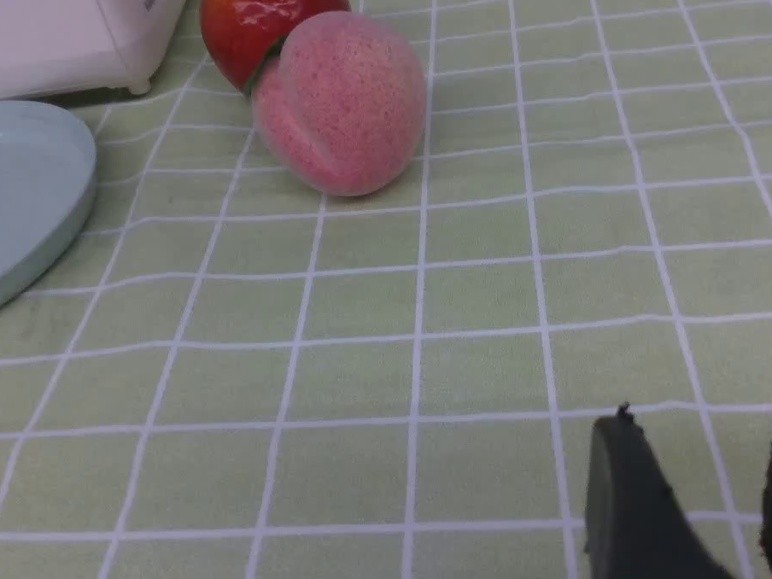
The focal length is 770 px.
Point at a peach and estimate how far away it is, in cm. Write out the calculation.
Pixel: (341, 86)
Edge pixels: (293, 173), (397, 34)
Size in pixels = sqrt((397 - 293)^2 + (173 - 34)^2) = 174 px
Actual size ≈ 7.5 cm
Depth = focal length * actual size / size in pixels = 770 * 7.5 / 174 = 33.2 cm
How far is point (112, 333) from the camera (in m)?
0.323
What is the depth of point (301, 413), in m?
0.279
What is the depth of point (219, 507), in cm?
25.7
